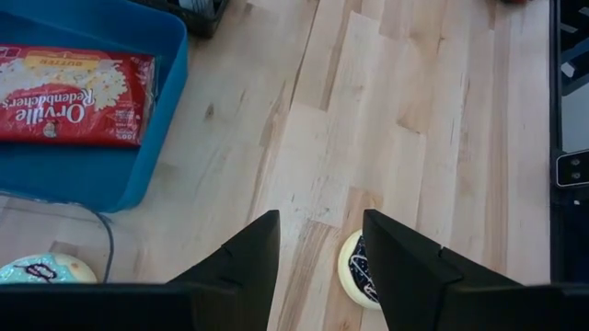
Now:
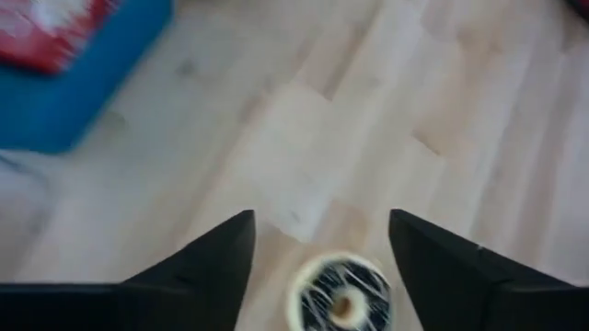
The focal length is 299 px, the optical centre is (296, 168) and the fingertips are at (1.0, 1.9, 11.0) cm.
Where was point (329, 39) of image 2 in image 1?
[314, 62]
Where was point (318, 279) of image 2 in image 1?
[357, 252]
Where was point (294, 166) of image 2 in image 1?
[314, 170]
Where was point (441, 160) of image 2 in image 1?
[422, 137]
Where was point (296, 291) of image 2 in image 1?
[346, 263]
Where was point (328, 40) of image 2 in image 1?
[313, 63]
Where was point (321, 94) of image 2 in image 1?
[318, 108]
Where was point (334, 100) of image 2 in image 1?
[329, 111]
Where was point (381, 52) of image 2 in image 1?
[356, 64]
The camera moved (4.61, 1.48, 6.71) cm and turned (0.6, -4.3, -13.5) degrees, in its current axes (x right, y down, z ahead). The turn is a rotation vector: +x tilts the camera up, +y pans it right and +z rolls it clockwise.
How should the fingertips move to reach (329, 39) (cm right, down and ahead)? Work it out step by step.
Match in image 1: (314, 62)
Lens distortion: small
Without the rotation = (314, 62) rotated by (-0.6, 4.3, 13.5) degrees = (361, 74)
Parallax in y = 74 - 39 = 35 px
Pixels from centre = 74 - 168 = -94 px
Depth = (focal length * move down - pixels from centre * move ahead) / parallax = (299 * 1.48 - (-94) * 6.71) / 35 = (442.52 - (-630.74)) / 35 = 1073.26 / 35 = 30.7 cm
Right of the camera = (x - centre x) * depth / focal length = (329 - 296) * 30.7 / 299 = 3.4 cm
Down from the camera = (y - centre y) * depth / focal length = (39 - 168) * 30.7 / 299 = -13.2 cm
From the fingertips = (right, down, depth) - fingertips = (3.4, -13.2, 30.7) - (1.0, 1.9, 11.0) = (2.4, -15.1, 19.7) cm
Between the fingers? no
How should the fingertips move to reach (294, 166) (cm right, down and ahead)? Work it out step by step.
Match in image 1: (314, 170)
Lens distortion: small
Without the rotation = (314, 170) rotated by (-0.6, 4.3, 13.5) degrees = (335, 180)
Parallax in x = 335 - 294 = 41 px
Pixels from centre = 335 - 296 = 39 px
Depth = (focal length * move right - pixels from centre * move ahead) / parallax = (299 * 4.61 - 39 * 6.71) / 41 = (1378.39 - 261.69) / 41 = 1116.7 / 41 = 27.2 cm
Right of the camera = (x - centre x) * depth / focal length = (294 - 296) * 27.2 / 299 = -0.2 cm
Down from the camera = (y - centre y) * depth / focal length = (166 - 168) * 27.2 / 299 = -0.2 cm
From the fingertips = (right, down, depth) - fingertips = (-0.2, -0.2, 27.2) - (1.0, 1.9, 11.0) = (-1.2, -2.1, 16.2) cm
Between the fingers? no
